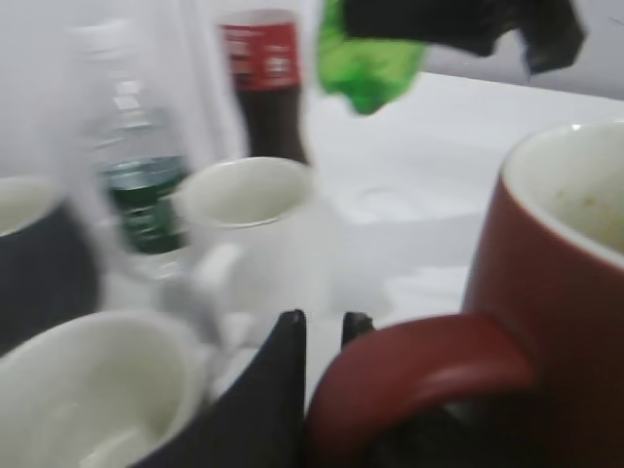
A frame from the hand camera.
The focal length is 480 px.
If I'm looking through this camera, how far away is the spot at pixel 406,111?
[a] 35.8 centimeters
[b] 21.0 centimeters
[c] 60.8 centimeters
=> [c]
Please determine how far apart the spot at pixel 406,111 and the spot at pixel 316,316 are.
[a] 8.1 centimeters
[b] 17.6 centimeters
[c] 38.5 centimeters
[d] 84.0 centimeters
=> [c]
how far away is the spot at pixel 165,93 from the camera in this shot
[a] 22.1 centimeters
[b] 11.2 centimeters
[c] 43.8 centimeters
=> [c]
How far does the spot at pixel 316,316 lie from the point of view of this shot?
[a] 29.8 centimeters
[b] 19.7 centimeters
[c] 13.1 centimeters
=> [a]
Where along the depth axis is the spot at pixel 550,364, counting from the camera?
[a] 4.4 centimeters
[b] 7.7 centimeters
=> [b]
how far away is the spot at pixel 515,222 from the camera in this shot
[a] 15.8 centimeters
[b] 4.3 centimeters
[c] 2.2 centimeters
[d] 8.2 centimeters
=> [d]
Can you tell if the spot at pixel 345,309 is more than 20 centimeters away from the camera?
[a] No
[b] Yes
=> [b]
